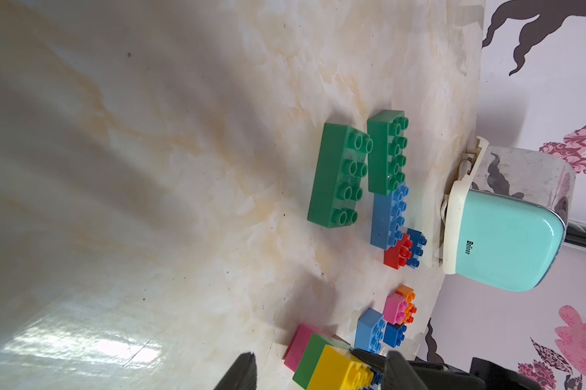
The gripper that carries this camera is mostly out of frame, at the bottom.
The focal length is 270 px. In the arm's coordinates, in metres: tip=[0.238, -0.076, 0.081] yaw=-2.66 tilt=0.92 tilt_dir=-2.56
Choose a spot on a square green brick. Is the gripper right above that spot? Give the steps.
Square green brick: pixel (318, 341)
Going straight down, the gripper lands at: (207, 292)
Gap right in the picture: about 0.057 m
Gap up in the picture: about -0.058 m
Picture right, in the arm's axes = (cos(yaw), sin(yaw)) = (cos(-2.66), sin(-2.66)) = (-0.886, -0.463)
Picture up, in the arm's axes = (-sin(yaw), cos(yaw)) = (0.463, -0.886)
Move = gap right * picture right + gap up * picture up = 0.057 * (-0.886, -0.463) + (-0.058) * (0.463, -0.886) = (-0.077, 0.025) m
New position = tip + move = (0.238, -0.076) + (-0.077, 0.025) = (0.161, -0.051) m
Distance to move = sqrt((-0.077)^2 + 0.025^2) = 0.081 m
Lined up (within 0.02 m)? 0.081 >= 0.02, so no
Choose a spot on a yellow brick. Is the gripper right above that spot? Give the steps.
Yellow brick: pixel (342, 374)
Going straight down, the gripper lands at: (207, 292)
Gap right in the picture: about 0.044 m
Gap up in the picture: about -0.054 m
Picture right, in the arm's axes = (cos(yaw), sin(yaw)) = (cos(-2.66), sin(-2.66)) = (-0.886, -0.463)
Picture up, in the arm's axes = (-sin(yaw), cos(yaw)) = (0.463, -0.886)
Move = gap right * picture right + gap up * picture up = 0.044 * (-0.886, -0.463) + (-0.054) * (0.463, -0.886) = (-0.064, 0.027) m
New position = tip + move = (0.238, -0.076) + (-0.064, 0.027) = (0.174, -0.049) m
Distance to move = sqrt((-0.064)^2 + 0.027^2) = 0.069 m
Lined up (within 0.02 m)? 0.069 >= 0.02, so no
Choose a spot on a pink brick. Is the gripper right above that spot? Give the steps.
Pink brick: pixel (294, 349)
Going straight down, the gripper lands at: (207, 292)
Gap right in the picture: about 0.058 m
Gap up in the picture: about -0.082 m
Picture right, in the arm's axes = (cos(yaw), sin(yaw)) = (cos(-2.66), sin(-2.66)) = (-0.886, -0.463)
Picture up, in the arm's axes = (-sin(yaw), cos(yaw)) = (0.463, -0.886)
Move = gap right * picture right + gap up * picture up = 0.058 * (-0.886, -0.463) + (-0.082) * (0.463, -0.886) = (-0.089, 0.046) m
New position = tip + move = (0.238, -0.076) + (-0.089, 0.046) = (0.149, -0.030) m
Distance to move = sqrt((-0.089)^2 + 0.046^2) = 0.100 m
Lined up (within 0.02 m)? 0.100 >= 0.02, so no
